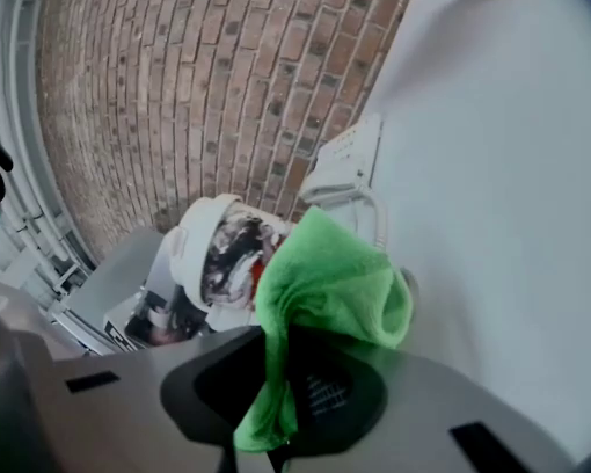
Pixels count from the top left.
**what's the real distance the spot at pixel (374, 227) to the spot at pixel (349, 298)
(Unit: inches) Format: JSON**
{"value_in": 5.5}

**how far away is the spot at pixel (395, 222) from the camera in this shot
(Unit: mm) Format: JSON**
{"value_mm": 190}

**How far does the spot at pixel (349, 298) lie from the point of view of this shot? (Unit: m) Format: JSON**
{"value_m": 0.103}

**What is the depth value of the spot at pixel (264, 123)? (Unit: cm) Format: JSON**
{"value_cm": 45.4}

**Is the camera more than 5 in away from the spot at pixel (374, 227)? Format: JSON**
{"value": true}

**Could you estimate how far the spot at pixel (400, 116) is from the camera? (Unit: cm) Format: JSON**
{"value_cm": 22.7}

